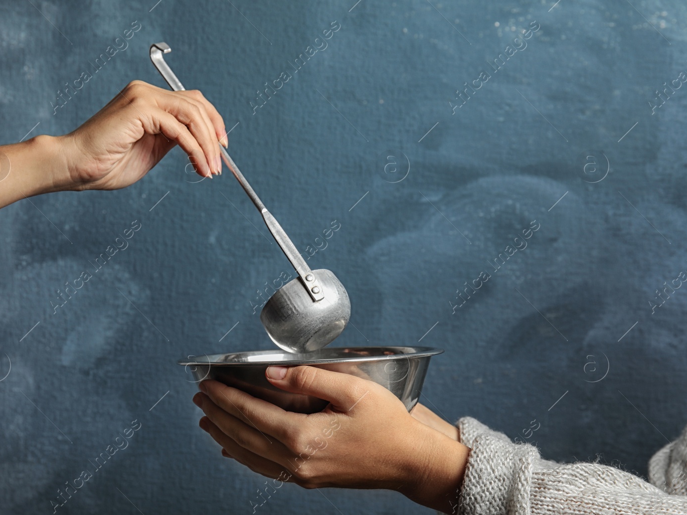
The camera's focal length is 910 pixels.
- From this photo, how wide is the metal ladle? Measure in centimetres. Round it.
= 5
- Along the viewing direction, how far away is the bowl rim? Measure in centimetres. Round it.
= 59
